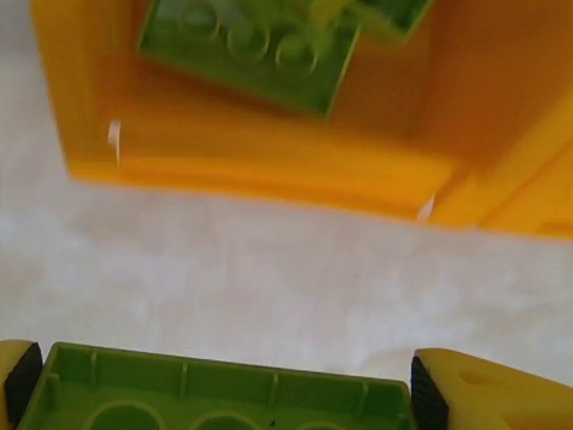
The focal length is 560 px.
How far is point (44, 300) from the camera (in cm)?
19.2
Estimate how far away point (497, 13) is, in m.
0.149
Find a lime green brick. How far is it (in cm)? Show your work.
Location: (221, 30)
Edge pixels: (152, 5), (345, 71)
Size in pixels = sqrt((345 - 152)^2 + (71 - 5)^2) = 204 px
Actual size: about 6.3 cm
Distance from the camera = focal length * actual size / size in pixels = 560 * 6.3 / 204 = 17.3 cm
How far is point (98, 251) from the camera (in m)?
0.192
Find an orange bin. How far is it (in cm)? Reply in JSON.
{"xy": [448, 122], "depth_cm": 16.8}
